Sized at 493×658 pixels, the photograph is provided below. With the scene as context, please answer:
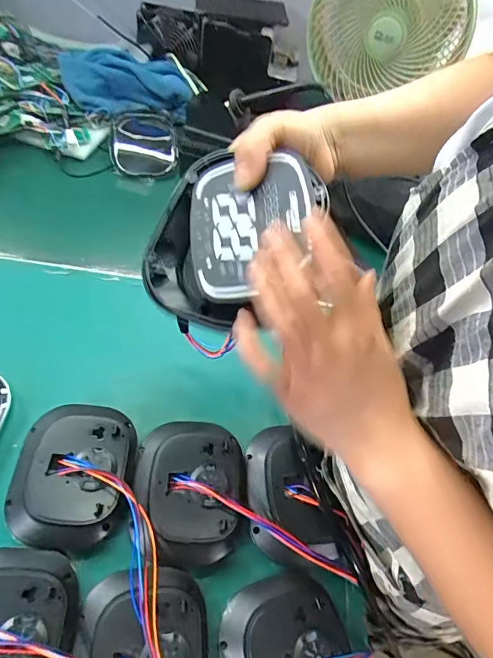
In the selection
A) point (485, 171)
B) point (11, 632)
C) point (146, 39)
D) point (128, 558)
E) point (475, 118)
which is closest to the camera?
point (485, 171)

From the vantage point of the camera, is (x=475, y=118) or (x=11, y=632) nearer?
(x=475, y=118)

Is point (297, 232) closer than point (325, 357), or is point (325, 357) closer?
point (325, 357)

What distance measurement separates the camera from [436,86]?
36.3 cm

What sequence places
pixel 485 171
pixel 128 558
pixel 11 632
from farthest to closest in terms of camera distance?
pixel 128 558 → pixel 11 632 → pixel 485 171

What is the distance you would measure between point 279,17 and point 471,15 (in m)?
0.32

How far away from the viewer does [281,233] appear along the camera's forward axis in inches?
10.83

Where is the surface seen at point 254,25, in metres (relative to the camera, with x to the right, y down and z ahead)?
(0.013, -0.509, 0.712)

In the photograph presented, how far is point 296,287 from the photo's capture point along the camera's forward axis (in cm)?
24.6

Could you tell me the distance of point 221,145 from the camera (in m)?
0.67

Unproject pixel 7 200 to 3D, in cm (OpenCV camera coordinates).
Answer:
(-37.9, -20.4, 67.4)

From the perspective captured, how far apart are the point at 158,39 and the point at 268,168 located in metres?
0.76

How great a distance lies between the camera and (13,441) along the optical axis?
1.524 feet

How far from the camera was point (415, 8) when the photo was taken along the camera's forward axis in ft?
1.88

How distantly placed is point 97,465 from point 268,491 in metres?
0.18

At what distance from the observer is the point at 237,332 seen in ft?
0.88

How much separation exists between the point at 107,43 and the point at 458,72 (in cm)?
70.4

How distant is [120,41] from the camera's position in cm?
81.3

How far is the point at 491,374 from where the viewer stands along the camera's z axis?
0.716 feet

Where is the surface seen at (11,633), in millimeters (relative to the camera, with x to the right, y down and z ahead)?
(-193, 251, 350)

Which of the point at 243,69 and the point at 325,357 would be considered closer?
the point at 325,357

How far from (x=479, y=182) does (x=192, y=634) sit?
0.41 metres

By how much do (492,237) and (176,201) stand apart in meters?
0.21
